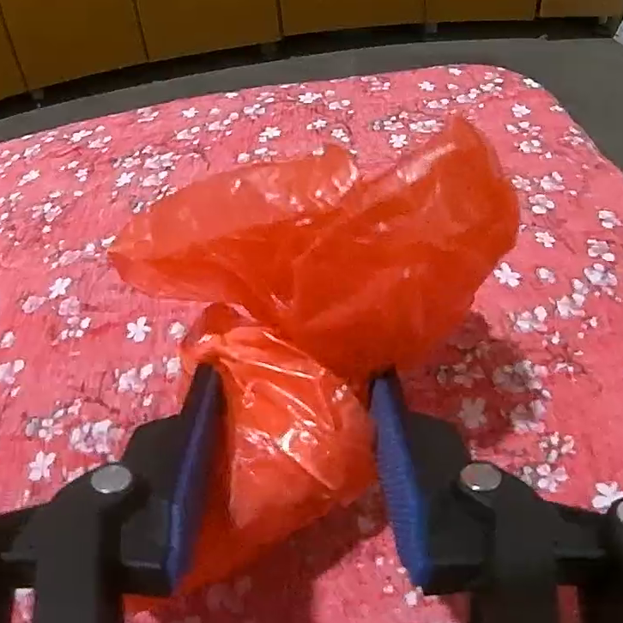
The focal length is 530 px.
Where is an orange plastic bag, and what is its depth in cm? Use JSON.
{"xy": [353, 274], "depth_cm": 10.1}
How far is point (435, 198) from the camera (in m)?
0.100
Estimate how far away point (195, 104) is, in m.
0.273
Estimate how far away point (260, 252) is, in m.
0.106
